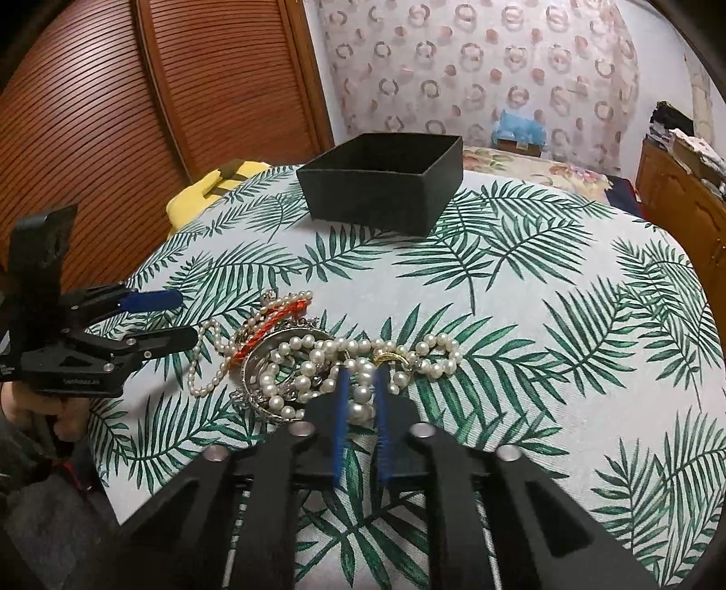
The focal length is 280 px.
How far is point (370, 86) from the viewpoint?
165.3 cm

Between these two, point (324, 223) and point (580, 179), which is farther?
point (580, 179)

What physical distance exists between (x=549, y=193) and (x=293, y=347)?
30.2 centimetres

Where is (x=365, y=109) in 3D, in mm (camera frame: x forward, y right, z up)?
(1829, 27, 1570)

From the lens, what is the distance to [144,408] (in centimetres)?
15.3

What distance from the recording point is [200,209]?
56.0 centimetres

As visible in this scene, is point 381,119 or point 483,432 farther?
point 381,119

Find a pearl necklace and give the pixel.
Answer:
(363,403)

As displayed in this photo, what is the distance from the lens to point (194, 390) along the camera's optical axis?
16.0 cm

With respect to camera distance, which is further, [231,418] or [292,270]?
[292,270]

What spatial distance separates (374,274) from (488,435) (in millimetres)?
134

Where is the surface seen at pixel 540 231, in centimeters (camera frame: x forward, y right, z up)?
(20.7, 16.0, 6.7)

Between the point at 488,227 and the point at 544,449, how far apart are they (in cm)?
18.5

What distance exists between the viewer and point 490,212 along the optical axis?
0.236 m

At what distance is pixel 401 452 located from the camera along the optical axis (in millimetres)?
72

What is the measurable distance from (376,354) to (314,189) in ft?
0.573

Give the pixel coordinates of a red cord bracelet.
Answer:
[272,322]

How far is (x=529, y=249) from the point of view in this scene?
19.3cm

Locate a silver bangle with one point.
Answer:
(263, 361)

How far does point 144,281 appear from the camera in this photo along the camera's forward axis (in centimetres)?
28.2
